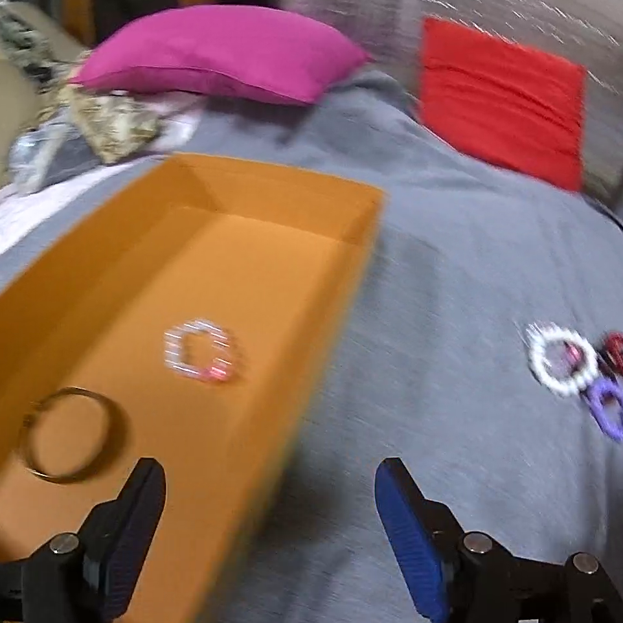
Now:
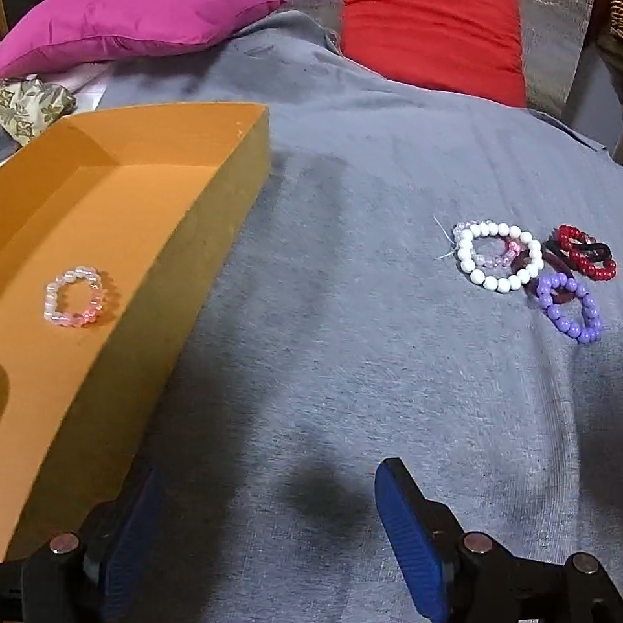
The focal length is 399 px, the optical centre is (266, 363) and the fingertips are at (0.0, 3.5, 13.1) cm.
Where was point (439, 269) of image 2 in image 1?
[513, 367]
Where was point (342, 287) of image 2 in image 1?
[437, 376]
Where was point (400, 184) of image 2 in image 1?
[482, 279]
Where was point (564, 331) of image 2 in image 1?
[605, 430]
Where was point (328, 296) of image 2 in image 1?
[426, 384]
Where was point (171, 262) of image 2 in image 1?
[308, 339]
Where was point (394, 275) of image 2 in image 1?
[477, 369]
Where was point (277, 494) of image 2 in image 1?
[379, 558]
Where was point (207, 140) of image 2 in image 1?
[323, 212]
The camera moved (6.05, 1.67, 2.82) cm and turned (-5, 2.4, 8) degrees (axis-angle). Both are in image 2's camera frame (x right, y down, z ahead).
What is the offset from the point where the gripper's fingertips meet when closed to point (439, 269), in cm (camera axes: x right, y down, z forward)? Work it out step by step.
Same point in image 1: (513, 367)
Lens distortion: too large to triangulate
Depth by eye ≈ 23.3 cm
Right of the camera ≈ 11.1 cm
Down from the camera ≈ -6.0 cm
From the fingertips = (right, down, depth) - fingertips = (11.1, -6.0, 23.3) - (0.0, 3.5, 13.1) = (11.1, -9.5, 10.2) cm
Would the fingertips close on that exact spot? no
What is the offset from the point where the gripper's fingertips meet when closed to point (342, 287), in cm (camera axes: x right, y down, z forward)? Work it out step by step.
Same point in image 1: (437, 376)
Lens distortion: too large to triangulate
Depth by eye ≈ 22.9 cm
Right of the camera ≈ 4.5 cm
Down from the camera ≈ -4.5 cm
From the fingertips = (right, down, depth) - fingertips = (4.5, -4.5, 22.9) - (0.0, 3.5, 13.1) = (4.5, -8.0, 9.8) cm
Would the fingertips close on that exact spot? no
